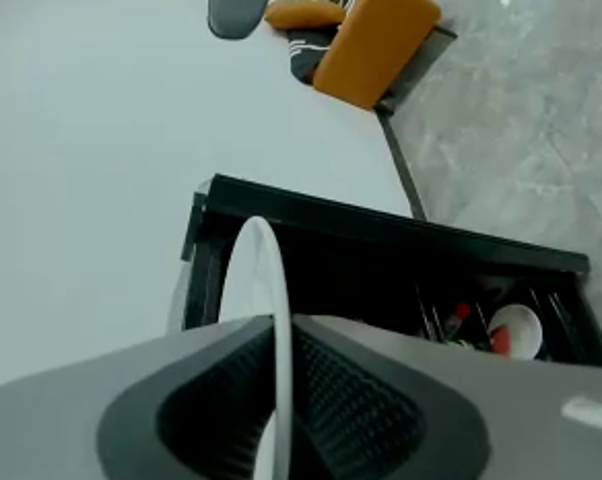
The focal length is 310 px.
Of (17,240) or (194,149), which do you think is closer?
(17,240)

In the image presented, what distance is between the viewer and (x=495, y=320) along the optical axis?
730 mm

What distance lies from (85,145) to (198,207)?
753mm

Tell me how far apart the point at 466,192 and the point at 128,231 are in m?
1.226

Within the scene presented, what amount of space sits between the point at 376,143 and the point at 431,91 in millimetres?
388

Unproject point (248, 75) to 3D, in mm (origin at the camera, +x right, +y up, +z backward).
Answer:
(-248, 791, -1341)

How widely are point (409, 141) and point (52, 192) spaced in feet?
5.084

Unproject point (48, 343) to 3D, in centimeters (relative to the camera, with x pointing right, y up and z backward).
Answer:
(-54.1, -25.6, -56.8)

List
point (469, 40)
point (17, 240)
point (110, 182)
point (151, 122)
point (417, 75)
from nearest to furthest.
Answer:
point (17, 240) → point (110, 182) → point (151, 122) → point (469, 40) → point (417, 75)

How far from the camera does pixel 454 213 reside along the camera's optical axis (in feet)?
4.096

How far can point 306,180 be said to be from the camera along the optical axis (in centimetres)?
116.4

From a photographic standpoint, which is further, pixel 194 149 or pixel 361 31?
pixel 361 31

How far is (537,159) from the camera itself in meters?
0.932

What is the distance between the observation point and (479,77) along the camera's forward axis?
1144 mm

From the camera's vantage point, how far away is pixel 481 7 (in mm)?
1097

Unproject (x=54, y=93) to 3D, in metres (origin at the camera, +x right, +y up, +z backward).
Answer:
(-0.872, 0.479, -0.816)

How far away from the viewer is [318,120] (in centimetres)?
139.9

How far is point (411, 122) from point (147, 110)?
4.201 ft

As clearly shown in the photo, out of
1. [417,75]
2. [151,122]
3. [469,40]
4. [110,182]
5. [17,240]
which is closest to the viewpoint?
[17,240]

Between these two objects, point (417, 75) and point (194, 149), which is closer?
point (194, 149)

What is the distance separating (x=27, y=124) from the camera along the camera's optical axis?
2.390 feet

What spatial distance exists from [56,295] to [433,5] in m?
1.799

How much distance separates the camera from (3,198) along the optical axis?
62.2cm
